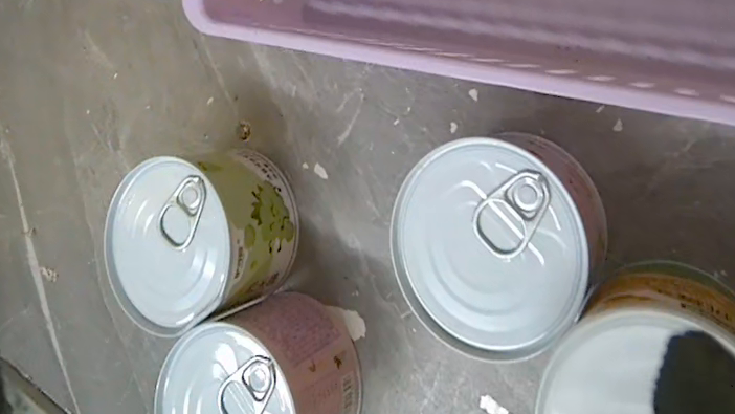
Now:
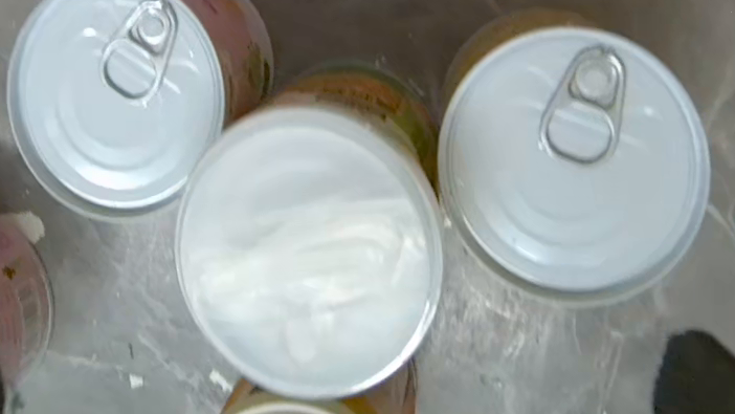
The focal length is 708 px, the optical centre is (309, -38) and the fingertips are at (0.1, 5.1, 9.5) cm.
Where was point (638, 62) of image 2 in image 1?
out of view
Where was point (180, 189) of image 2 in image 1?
[534, 348]
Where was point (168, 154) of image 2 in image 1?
[522, 311]
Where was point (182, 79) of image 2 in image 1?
[547, 248]
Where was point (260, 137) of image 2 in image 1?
[632, 331]
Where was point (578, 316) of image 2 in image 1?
out of view
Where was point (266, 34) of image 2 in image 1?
[605, 217]
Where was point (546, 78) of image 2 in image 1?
out of view
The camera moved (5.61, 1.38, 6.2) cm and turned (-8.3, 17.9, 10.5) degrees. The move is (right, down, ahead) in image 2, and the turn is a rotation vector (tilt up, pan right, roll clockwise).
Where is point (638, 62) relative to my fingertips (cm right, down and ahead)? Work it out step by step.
Match in image 1: out of view, so can't triangulate
Depth by eye: about 20.3 cm
Right of the camera: about 9.4 cm
Down from the camera: about 2.7 cm
From the fingertips = (right, down, depth) - fingertips = (9.4, 2.7, 20.3) - (0.1, 5.1, 9.5) = (9.3, -2.4, 10.8) cm
Would closing now pinch that exact spot? no
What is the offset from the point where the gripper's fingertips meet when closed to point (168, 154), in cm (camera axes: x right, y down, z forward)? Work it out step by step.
Match in image 1: (522, 311)
Lens distortion: small
Corrected for the turn = (522, 311) rotated by (8.3, -17.9, -10.5) degrees = (335, 157)
Parallax in x = 335 - 168 = 167 px
Pixels from centre = 335 - 309 = 26 px
Depth = (focal length * move right - pixels from centre * move ahead) / parallax = (708 * 5.61 - 26 * 6.2) / 167 = (3971.88 - 161.2) / 167 = 3810.68 / 167 = 22.8 cm
Right of the camera: about -4.6 cm
Down from the camera: about 5.8 cm
From the fingertips = (right, down, depth) - fingertips = (-4.6, 5.8, 22.8) - (0.1, 5.1, 9.5) = (-4.7, 0.7, 13.3) cm
Would closing now pinch that exact spot? no
